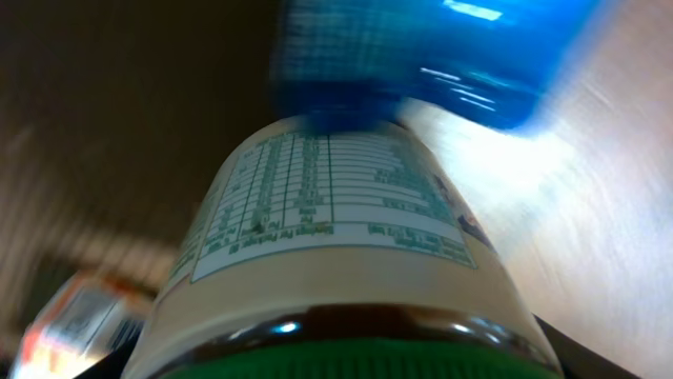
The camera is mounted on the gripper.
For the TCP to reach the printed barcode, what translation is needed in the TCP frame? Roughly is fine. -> Left by 63 mm, down by 11 mm and forward by 5 mm
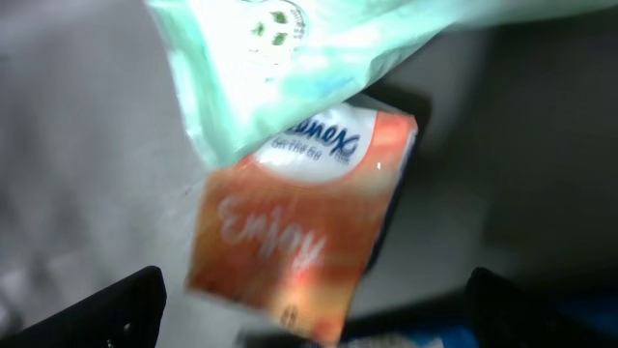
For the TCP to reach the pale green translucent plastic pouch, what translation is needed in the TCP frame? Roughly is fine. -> Left by 8 mm, up by 58 mm and forward by 14 mm
